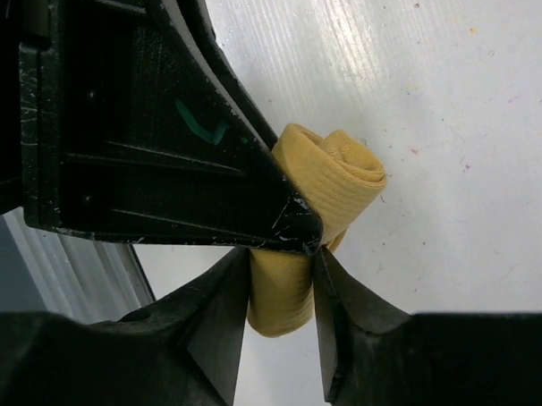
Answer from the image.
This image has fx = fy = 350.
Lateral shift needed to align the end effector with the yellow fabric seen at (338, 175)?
Estimate: 0.8 inches right.
